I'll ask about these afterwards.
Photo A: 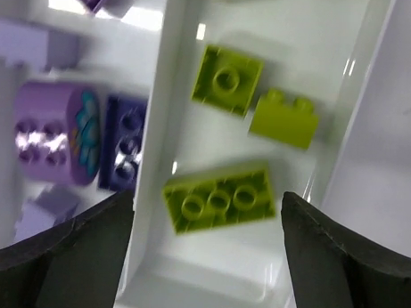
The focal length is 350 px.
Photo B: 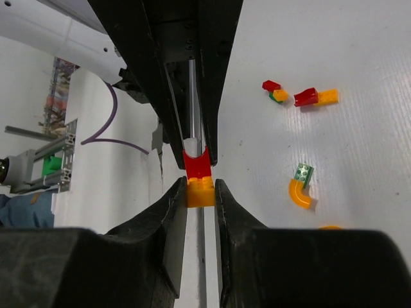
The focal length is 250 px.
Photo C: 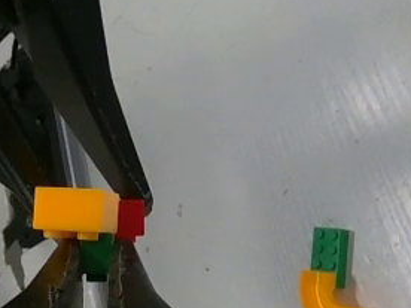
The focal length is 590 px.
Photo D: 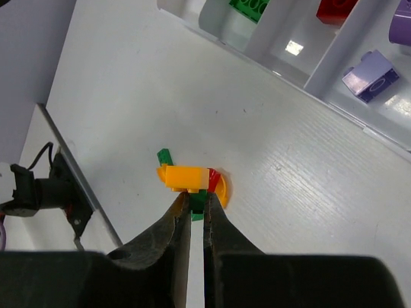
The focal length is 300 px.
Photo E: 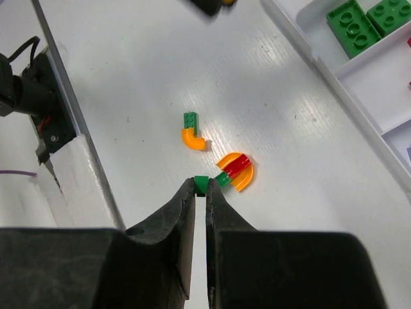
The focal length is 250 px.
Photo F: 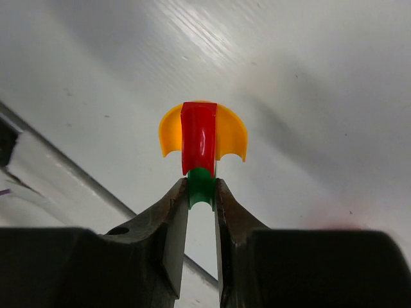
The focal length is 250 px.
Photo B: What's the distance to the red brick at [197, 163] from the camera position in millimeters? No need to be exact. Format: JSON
{"estimate_mm": 160}
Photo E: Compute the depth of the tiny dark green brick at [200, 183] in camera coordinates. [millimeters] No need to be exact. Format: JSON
{"estimate_mm": 141}
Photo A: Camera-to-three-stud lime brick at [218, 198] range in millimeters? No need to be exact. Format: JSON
{"estimate_mm": 207}
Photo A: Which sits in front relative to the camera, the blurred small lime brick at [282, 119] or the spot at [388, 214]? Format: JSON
{"estimate": "blurred small lime brick at [282, 119]"}
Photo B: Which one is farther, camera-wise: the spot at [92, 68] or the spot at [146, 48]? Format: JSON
{"estimate": "spot at [92, 68]"}
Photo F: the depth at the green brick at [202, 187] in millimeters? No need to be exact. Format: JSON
{"estimate_mm": 135}
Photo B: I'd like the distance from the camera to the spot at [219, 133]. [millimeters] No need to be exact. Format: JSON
{"estimate_mm": 458}
